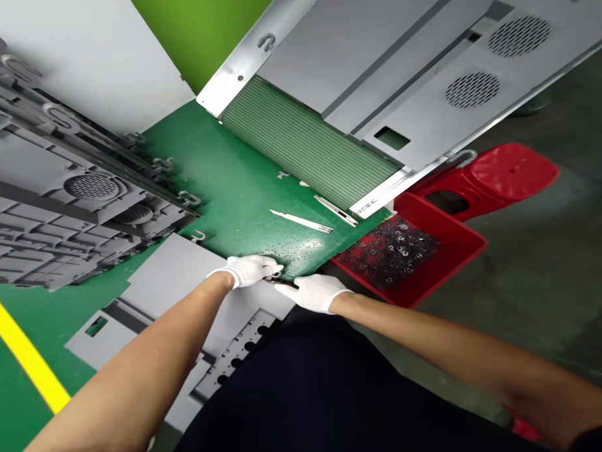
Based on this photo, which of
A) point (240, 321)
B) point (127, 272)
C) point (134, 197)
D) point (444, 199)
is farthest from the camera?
point (444, 199)

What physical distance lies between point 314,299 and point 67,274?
57.1 centimetres

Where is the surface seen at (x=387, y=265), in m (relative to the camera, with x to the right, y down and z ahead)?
(0.506, 0.313, 1.260)

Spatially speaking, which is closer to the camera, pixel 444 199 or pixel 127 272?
pixel 127 272

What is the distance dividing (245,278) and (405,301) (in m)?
1.209

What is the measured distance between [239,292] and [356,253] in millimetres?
949

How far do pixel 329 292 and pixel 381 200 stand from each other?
0.249m

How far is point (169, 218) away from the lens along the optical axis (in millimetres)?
465

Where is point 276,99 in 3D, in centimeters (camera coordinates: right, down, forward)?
(-4.9, -33.7, 42.0)

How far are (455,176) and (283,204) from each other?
82.1cm

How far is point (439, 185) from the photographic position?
1.027m

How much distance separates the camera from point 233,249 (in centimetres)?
51.5

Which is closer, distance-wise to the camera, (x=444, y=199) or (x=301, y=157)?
(x=301, y=157)

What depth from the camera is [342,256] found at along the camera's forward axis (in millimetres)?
1271

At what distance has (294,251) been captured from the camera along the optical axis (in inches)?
20.13

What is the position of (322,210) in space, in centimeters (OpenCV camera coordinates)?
(5.2, -5.2, 52.9)

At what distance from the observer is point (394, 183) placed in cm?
39.7

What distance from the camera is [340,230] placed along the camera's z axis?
1.707ft

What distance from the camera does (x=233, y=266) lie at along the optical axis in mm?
378

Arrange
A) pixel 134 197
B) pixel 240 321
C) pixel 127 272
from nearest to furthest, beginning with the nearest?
pixel 134 197, pixel 240 321, pixel 127 272

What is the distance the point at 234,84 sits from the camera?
0.437 metres

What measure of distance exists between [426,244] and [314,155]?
116.4 cm

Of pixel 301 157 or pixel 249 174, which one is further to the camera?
pixel 249 174
